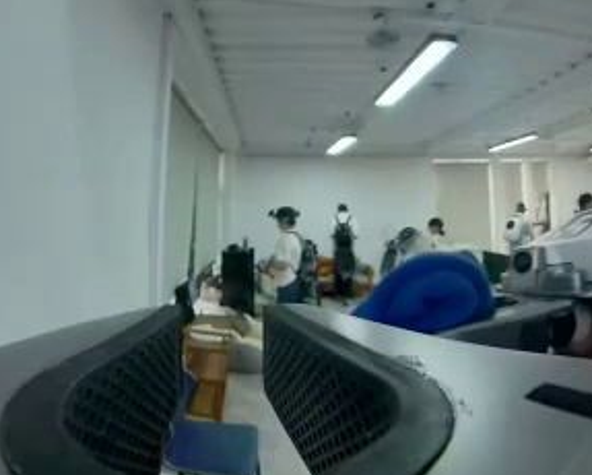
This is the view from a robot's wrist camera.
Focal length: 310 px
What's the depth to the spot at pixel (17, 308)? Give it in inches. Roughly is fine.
I'd say 23 in.

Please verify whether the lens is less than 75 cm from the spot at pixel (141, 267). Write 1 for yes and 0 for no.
0

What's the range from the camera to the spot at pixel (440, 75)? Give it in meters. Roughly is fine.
About 2.89 m from the camera.

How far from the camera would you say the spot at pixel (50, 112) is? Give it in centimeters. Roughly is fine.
It's 61 cm away.

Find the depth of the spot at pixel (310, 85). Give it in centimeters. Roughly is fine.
It's about 311 cm away.

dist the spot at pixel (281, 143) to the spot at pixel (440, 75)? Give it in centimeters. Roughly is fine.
~261 cm

